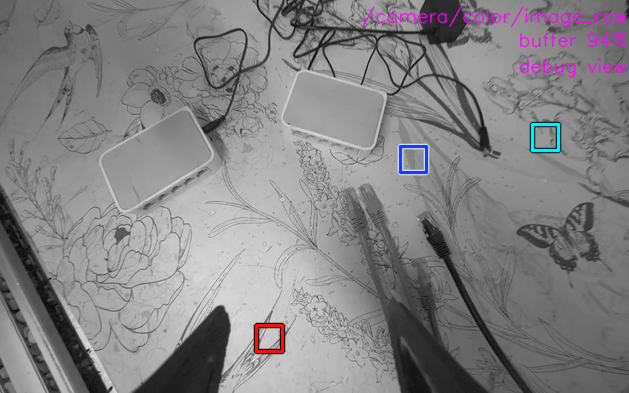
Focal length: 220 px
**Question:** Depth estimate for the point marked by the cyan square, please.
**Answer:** ~25.4cm.

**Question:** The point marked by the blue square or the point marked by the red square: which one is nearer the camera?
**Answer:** The point marked by the red square.

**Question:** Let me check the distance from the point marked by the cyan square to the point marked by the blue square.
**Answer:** ~15.7cm.

